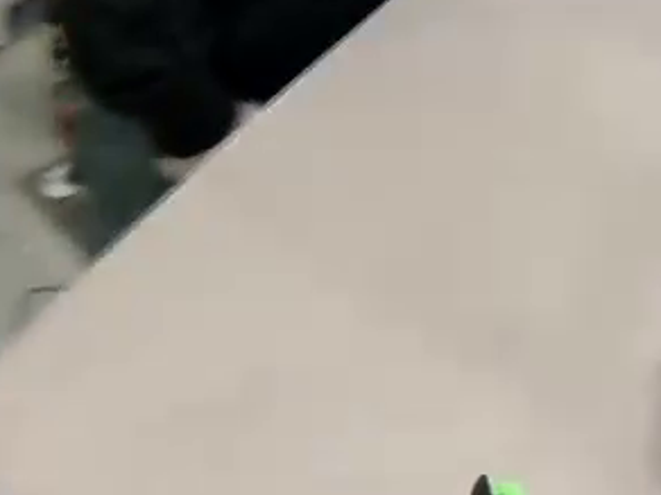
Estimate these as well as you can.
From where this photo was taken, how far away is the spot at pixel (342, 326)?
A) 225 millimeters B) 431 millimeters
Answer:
B
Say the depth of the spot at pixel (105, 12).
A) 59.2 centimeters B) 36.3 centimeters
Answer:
A
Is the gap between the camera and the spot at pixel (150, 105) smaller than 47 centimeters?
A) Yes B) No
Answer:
B
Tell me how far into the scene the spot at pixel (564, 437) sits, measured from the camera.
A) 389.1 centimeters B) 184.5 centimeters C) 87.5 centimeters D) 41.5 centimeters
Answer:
D
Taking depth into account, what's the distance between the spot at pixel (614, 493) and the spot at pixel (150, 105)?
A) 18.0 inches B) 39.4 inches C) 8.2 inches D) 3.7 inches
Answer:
A
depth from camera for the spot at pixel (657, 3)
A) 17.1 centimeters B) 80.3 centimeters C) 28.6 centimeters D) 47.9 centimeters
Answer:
B
